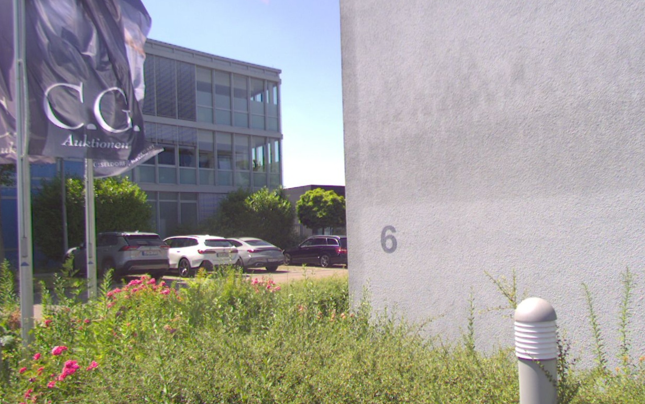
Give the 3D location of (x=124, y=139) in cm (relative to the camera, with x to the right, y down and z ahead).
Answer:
(-217, -66, 609)

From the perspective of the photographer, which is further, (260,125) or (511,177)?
(260,125)

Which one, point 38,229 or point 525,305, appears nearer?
point 525,305

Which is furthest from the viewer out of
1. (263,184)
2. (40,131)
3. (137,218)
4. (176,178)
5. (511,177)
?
(263,184)

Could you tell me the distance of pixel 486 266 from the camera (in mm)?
6506

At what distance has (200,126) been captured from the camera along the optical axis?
3134 centimetres

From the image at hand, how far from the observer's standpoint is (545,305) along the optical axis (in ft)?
19.7

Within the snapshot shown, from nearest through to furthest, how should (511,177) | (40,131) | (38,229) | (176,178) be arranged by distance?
(40,131), (511,177), (38,229), (176,178)

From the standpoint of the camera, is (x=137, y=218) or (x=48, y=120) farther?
(x=137, y=218)

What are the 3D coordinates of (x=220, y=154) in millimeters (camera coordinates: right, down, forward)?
(-7015, -3186, 37468)

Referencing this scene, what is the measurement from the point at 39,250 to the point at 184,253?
989cm

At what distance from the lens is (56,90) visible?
19.5ft

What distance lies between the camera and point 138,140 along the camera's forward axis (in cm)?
610

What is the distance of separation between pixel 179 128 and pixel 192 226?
6.26 metres

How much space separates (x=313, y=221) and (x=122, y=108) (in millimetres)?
30868

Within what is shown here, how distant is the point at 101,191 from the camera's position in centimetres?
2333

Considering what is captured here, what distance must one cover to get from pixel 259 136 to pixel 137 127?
2809cm

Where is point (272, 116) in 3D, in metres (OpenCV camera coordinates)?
(-3.14, -5.39, 34.73)

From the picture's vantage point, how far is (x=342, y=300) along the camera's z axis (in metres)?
11.1

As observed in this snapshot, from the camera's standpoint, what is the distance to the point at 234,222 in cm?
2880

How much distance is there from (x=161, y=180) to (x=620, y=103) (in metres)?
27.3

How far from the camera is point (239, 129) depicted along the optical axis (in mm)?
33283

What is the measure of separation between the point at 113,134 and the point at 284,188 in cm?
2433
